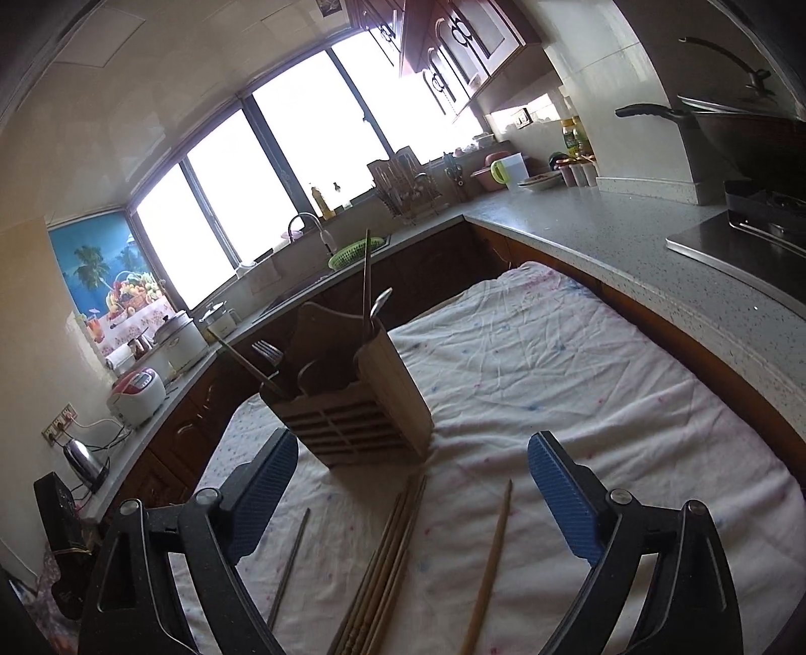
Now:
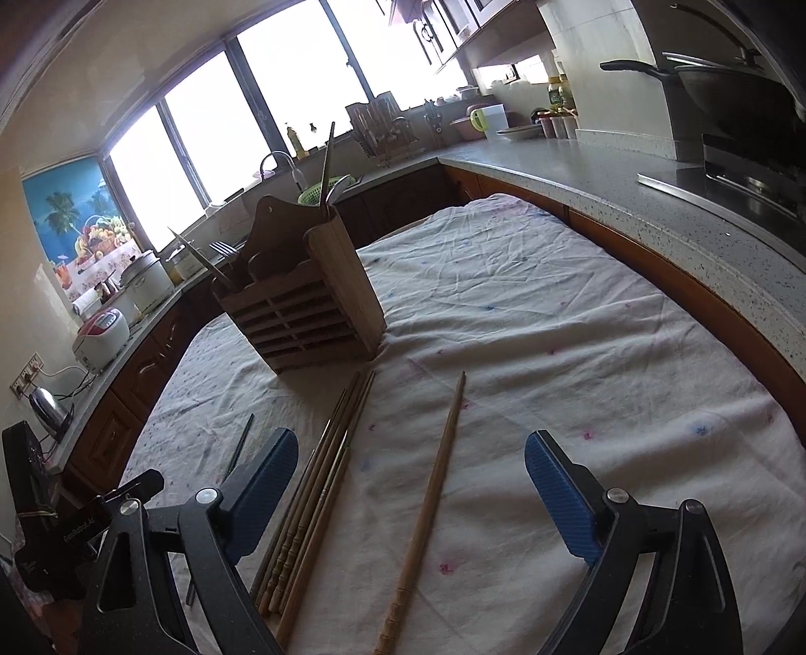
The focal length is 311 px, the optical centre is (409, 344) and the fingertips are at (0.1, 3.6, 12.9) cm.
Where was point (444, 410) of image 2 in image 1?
[493, 516]
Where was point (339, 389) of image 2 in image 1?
[393, 492]
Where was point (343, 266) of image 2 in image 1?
[391, 380]
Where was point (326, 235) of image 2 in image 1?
[374, 353]
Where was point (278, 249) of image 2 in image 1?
[325, 360]
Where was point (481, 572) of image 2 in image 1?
[524, 652]
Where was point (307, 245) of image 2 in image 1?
[357, 368]
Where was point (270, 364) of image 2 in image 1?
[322, 460]
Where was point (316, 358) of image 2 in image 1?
[368, 459]
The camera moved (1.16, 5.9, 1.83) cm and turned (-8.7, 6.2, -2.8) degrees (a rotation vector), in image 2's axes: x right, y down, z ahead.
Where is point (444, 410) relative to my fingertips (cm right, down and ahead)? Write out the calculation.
Match in image 1: (493, 516)
Lens distortion: too large to triangulate
Depth ≈ 22.2 cm
Right of the camera = (x - centre x) · depth / focal length = (444 - 409) · 22.2 / 311 = 2.5 cm
Down from the camera = (y - centre y) · depth / focal length = (410 - 344) · 22.2 / 311 = 4.7 cm
Offset = (right, down, depth) - fingertips = (2.5, 4.7, 22.2) - (0.1, 3.6, 12.9) = (2.4, 1.1, 9.3) cm
Would closing now pinch that exact spot? no
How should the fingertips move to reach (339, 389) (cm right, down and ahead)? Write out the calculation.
Match in image 1: (393, 492)
Lens distortion: too large to triangulate
Depth ≈ 28.2 cm
Right of the camera ≈ -6.5 cm
Down from the camera ≈ 4.2 cm
Offset = (right, down, depth) - fingertips = (-6.5, 4.2, 28.2) - (0.1, 3.6, 12.9) = (-6.6, 0.6, 15.3) cm
Would closing now pinch that exact spot? no
